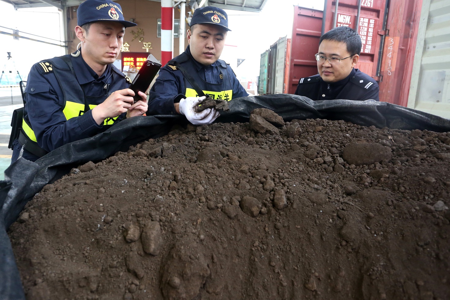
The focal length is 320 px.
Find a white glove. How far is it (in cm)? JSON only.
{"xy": [197, 116], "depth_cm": 128.8}
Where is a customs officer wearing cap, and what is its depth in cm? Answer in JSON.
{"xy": [197, 71], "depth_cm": 185.2}
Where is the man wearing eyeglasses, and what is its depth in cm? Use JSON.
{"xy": [339, 70], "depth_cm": 166.7}
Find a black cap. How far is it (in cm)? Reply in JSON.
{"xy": [210, 16], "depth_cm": 161.7}
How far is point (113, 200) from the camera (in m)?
0.926
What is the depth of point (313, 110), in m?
1.352
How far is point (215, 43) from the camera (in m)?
1.728
